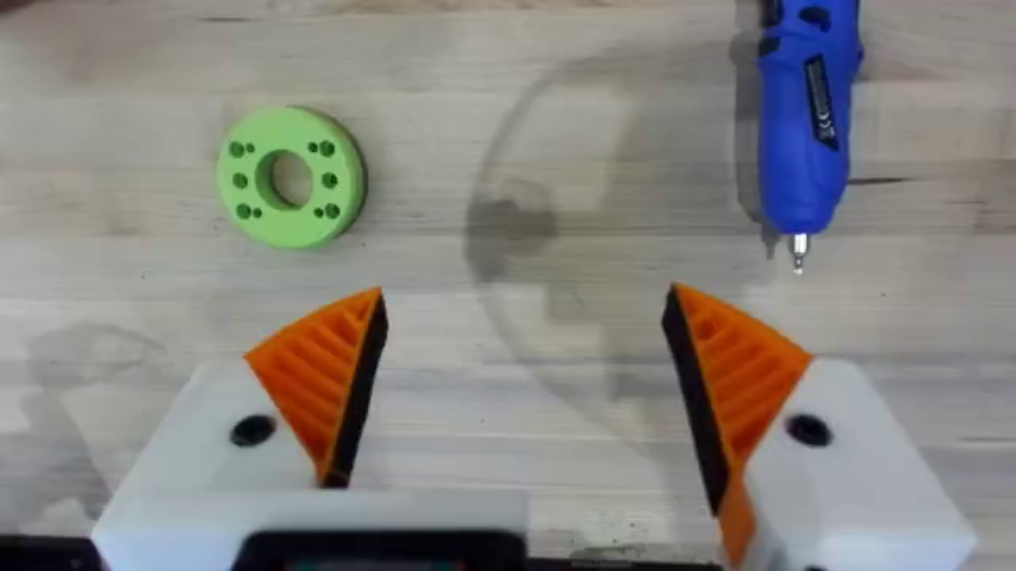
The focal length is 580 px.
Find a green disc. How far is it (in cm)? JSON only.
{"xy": [283, 129], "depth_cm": 35.3}
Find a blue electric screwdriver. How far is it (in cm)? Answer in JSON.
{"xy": [810, 48], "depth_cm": 30.4}
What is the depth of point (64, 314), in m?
0.415
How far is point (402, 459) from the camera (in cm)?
42.4
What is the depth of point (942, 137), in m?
0.347
